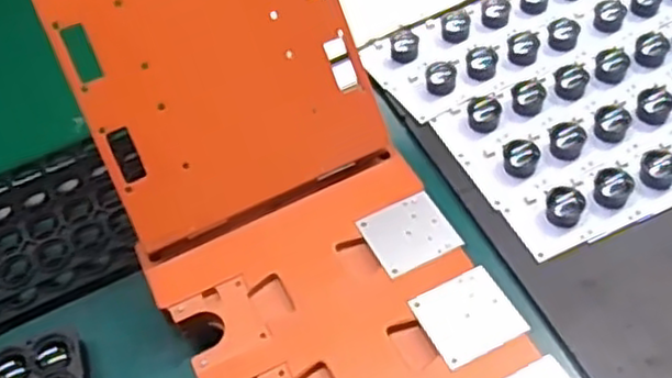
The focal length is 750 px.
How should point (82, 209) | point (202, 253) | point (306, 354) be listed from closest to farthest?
1. point (306, 354)
2. point (202, 253)
3. point (82, 209)

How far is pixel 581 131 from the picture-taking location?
49.0 cm

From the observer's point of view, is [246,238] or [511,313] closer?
[511,313]

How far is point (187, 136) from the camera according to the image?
42.5 centimetres

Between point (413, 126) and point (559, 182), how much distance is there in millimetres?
103

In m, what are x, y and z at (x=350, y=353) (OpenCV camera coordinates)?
(0.007, 0.085, 0.394)

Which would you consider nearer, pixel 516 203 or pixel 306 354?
pixel 306 354

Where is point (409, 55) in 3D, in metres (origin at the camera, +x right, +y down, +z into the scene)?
(0.054, -0.099, 0.555)

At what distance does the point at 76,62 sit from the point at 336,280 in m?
0.185

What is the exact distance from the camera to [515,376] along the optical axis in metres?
0.380

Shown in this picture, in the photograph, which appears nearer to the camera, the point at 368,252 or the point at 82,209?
the point at 368,252

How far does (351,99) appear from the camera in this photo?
1.485 feet

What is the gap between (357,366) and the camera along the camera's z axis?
39.0cm

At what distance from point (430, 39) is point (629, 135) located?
0.161 meters

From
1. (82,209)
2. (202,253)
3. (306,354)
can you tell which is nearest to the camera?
(306,354)

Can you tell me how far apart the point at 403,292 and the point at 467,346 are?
0.045 metres

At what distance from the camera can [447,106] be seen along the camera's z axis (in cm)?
52.8

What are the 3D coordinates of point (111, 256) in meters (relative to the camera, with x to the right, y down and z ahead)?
(-0.141, 0.042, 0.468)

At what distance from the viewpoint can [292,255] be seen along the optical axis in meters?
0.433

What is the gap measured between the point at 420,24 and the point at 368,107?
15.5 centimetres

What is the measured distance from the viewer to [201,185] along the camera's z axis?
16.95 inches

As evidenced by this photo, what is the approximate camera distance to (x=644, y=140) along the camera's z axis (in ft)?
1.629

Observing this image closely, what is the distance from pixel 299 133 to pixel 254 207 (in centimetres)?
5.1
